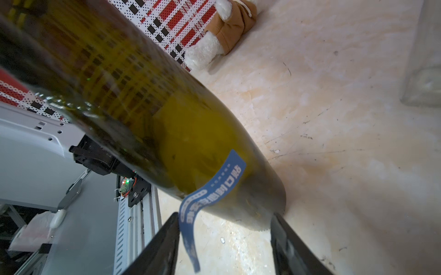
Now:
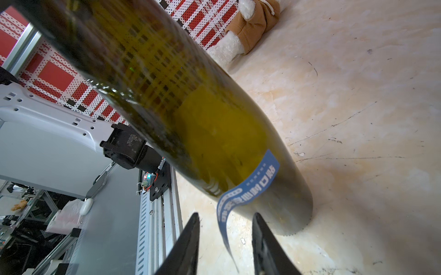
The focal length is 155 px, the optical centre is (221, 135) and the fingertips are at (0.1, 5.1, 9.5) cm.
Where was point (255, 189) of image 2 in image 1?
[220, 190]
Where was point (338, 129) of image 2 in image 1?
[309, 125]
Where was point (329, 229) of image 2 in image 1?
[301, 221]
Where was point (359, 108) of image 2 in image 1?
[326, 105]
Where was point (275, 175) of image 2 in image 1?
[242, 174]
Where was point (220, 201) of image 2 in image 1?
[184, 203]
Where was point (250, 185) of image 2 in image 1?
[214, 185]
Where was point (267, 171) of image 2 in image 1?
[232, 171]
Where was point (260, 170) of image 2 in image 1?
[224, 171]
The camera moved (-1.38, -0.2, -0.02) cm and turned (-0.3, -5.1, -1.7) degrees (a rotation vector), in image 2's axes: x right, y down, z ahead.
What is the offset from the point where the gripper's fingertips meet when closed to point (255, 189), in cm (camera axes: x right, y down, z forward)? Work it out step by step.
Same point in image 1: (220, 190)
Lens distortion: small
Corrected for the turn = (220, 190) rotated by (0.3, 5.1, 1.7) degrees = (232, 189)
Shift in x = 232 - 255 = -23 px
Pixels from centre = 232 - 221 = 11 px
Depth = (focal length * move right - pixels from centre * move ahead) / shift = (155 * (-1.38) - 11 * (-0.02)) / (-23) = (-213.9 - (-0.22)) / (-23) = -213.68 / (-23) = 9.3 cm
Right of the camera = (x - centre x) * depth / focal length = (255 - 221) * 9.3 / 155 = 2.0 cm
Down from the camera = (y - centre y) * depth / focal length = (189 - 135) * 9.3 / 155 = 3.2 cm
Offset = (right, down, depth) - fingertips = (2.0, 3.2, 9.3) - (0.1, 5.1, 9.5) = (1.9, -1.9, -0.2) cm
Between the fingers? no
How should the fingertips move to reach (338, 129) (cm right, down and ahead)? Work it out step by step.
Same point in image 1: (309, 125)
Lens distortion: small
Corrected for the turn = (309, 125) rotated by (0.3, 5.1, 1.7) degrees = (329, 127)
Shift in x = 329 - 338 = -9 px, too small to triangulate
Estimated depth: about 21.5 cm
Right of the camera = (x - centre x) * depth / focal length = (338 - 221) * 21.5 / 155 = 16.2 cm
Down from the camera = (y - centre y) * depth / focal length = (129 - 135) * 21.5 / 155 = -0.8 cm
Offset = (right, down, depth) - fingertips = (16.2, -0.8, 21.5) - (0.1, 5.1, 9.5) = (16.1, -5.9, 12.0) cm
Between the fingers? no
